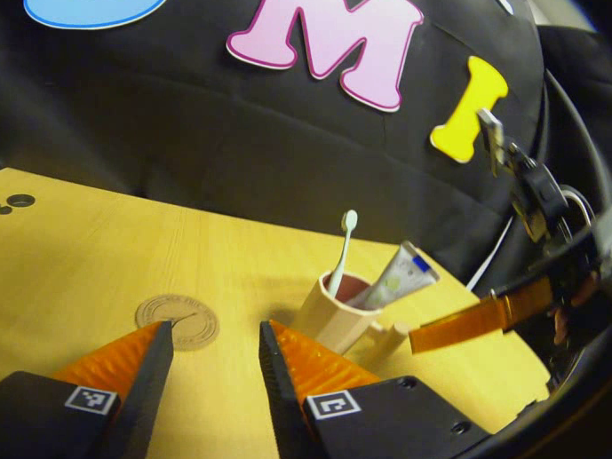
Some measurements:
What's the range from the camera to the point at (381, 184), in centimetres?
About 63.2 centimetres
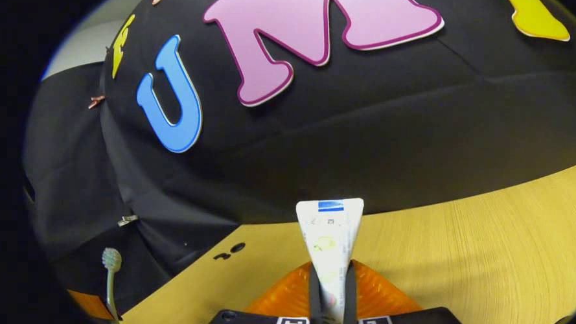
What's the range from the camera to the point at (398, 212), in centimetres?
About 35.3 centimetres
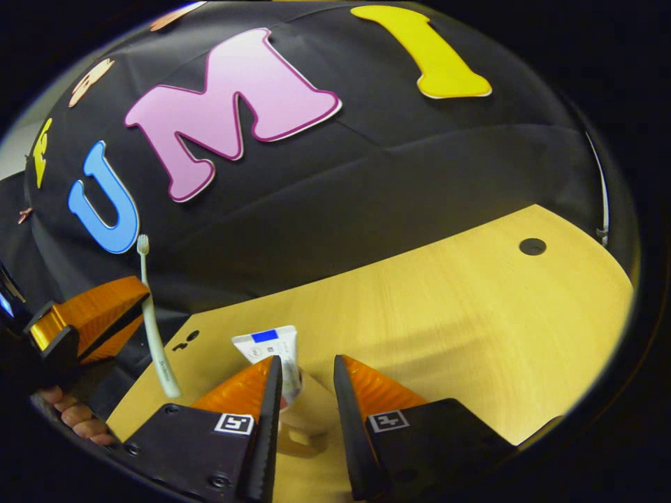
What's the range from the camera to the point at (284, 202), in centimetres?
About 37.0 centimetres
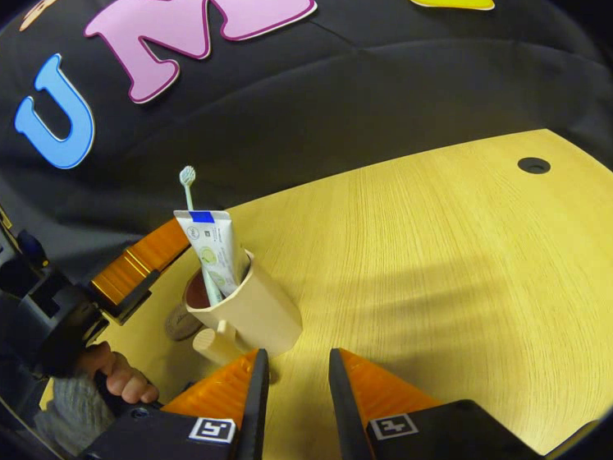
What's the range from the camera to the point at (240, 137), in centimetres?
About 43.2 centimetres
